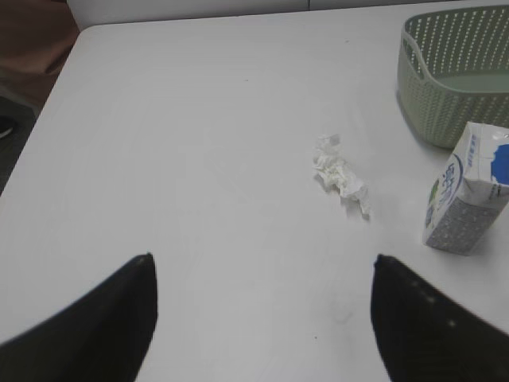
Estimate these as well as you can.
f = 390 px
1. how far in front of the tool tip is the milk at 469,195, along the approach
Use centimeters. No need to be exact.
About 18 centimeters, forward only.
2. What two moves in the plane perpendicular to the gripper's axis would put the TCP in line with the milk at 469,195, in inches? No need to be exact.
Move the gripper 6 inches right and 2 inches down.
